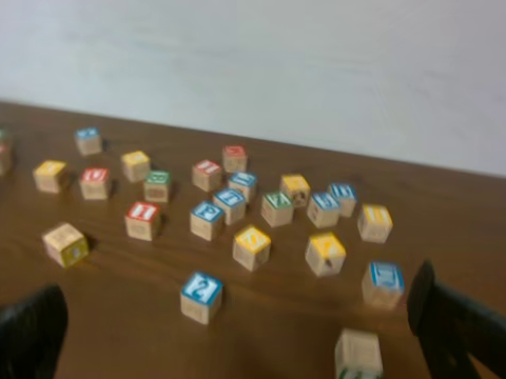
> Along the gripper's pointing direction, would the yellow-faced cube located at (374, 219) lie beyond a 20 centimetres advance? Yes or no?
yes
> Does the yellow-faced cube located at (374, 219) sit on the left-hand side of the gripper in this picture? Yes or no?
no
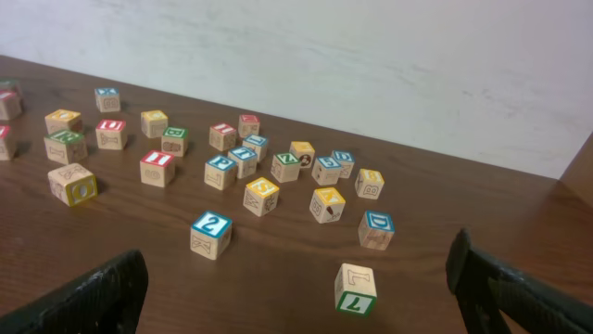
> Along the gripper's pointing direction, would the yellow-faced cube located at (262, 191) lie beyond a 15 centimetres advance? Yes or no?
yes
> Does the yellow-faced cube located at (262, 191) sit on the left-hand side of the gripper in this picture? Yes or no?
yes
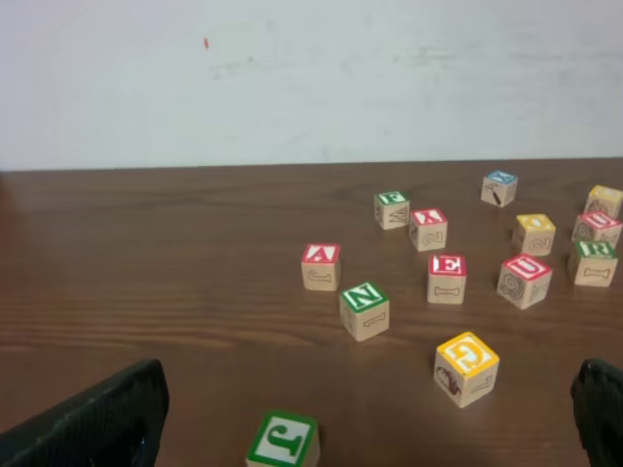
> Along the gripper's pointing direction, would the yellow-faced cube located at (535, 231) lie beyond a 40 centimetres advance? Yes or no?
no
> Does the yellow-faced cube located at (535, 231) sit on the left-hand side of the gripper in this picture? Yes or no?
no
